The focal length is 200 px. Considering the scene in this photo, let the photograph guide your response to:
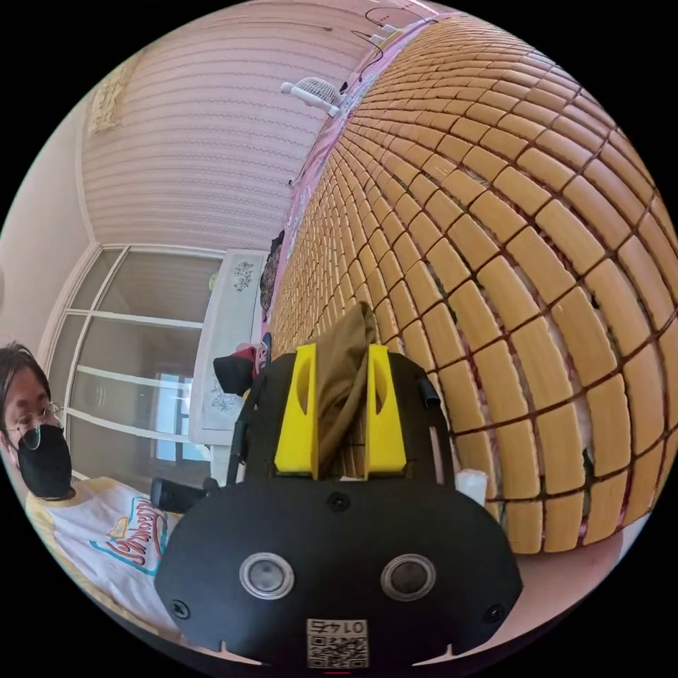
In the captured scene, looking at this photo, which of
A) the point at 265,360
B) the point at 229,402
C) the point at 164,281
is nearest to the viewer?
the point at 265,360

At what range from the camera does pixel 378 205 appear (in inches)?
8.17

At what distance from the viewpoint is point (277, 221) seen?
5.966 feet

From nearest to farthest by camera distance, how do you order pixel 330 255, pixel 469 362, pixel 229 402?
pixel 469 362 → pixel 330 255 → pixel 229 402

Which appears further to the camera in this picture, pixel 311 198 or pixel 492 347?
pixel 311 198

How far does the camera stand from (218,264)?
2021 millimetres

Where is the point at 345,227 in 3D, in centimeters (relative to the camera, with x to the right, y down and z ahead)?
(1.0, -19.7, 29.6)

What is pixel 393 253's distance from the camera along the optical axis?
0.182 meters

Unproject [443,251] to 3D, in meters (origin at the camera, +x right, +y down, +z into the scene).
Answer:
(0.077, -0.070, 0.127)

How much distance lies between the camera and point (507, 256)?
83mm

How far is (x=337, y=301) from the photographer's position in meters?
0.292

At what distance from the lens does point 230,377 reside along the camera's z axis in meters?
0.997

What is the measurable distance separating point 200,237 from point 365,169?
7.753ft

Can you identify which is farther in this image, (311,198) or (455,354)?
(311,198)

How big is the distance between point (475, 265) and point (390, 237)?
0.356 ft

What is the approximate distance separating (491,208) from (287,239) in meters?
1.288

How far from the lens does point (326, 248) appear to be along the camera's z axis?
376 millimetres

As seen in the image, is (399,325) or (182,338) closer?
(399,325)

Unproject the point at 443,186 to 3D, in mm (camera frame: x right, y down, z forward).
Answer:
(86, -133, 120)

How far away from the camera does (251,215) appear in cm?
168.6

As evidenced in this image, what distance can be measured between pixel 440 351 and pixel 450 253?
71mm

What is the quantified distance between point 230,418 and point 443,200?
1.638 m

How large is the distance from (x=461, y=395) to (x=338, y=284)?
0.237m
